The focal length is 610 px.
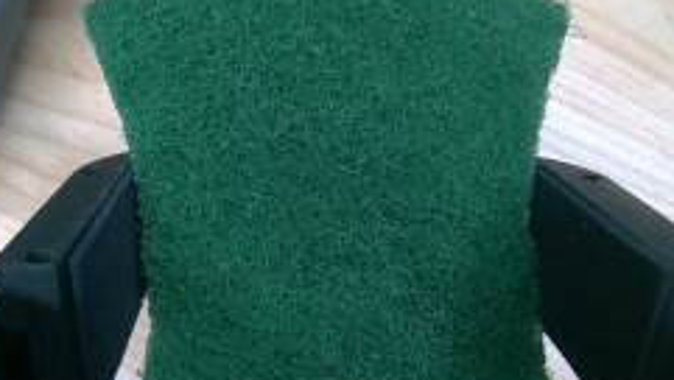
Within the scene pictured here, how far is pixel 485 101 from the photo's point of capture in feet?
0.270

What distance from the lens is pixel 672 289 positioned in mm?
69

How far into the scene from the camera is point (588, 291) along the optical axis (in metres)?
0.080

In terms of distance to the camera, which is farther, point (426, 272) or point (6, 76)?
point (6, 76)

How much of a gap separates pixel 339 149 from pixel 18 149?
129 mm

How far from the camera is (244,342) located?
0.267 feet

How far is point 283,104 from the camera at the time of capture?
7.9 centimetres

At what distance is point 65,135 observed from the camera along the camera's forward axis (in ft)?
0.562

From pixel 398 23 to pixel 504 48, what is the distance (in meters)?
0.015

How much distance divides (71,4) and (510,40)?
5.88 inches

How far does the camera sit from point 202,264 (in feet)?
0.270

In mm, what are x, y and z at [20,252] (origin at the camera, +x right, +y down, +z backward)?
(-35, 7, -64)

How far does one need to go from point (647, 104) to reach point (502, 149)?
136mm

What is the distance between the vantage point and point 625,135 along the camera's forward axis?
0.193 meters

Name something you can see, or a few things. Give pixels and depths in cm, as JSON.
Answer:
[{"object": "green scouring sponge", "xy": [328, 219], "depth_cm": 8.1}]

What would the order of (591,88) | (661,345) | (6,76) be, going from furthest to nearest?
(591,88) → (6,76) → (661,345)

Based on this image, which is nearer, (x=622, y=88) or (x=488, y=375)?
(x=488, y=375)

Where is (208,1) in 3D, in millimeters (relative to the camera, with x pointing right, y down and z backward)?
(-17, -25, -78)
